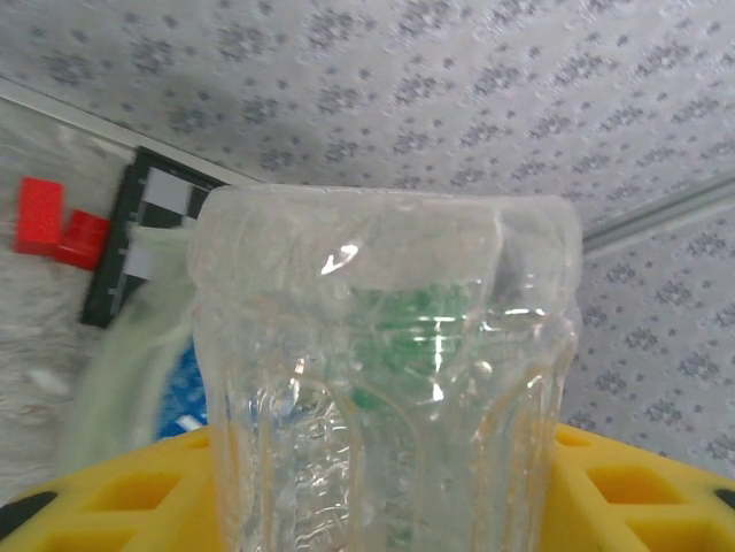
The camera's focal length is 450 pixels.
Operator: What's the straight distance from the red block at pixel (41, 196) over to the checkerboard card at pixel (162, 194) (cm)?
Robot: about 10.0 cm
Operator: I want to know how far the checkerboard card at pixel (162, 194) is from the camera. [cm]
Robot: about 45.2 cm
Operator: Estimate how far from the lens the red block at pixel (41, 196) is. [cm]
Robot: about 38.9 cm
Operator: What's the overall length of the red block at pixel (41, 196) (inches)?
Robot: about 2.6 in
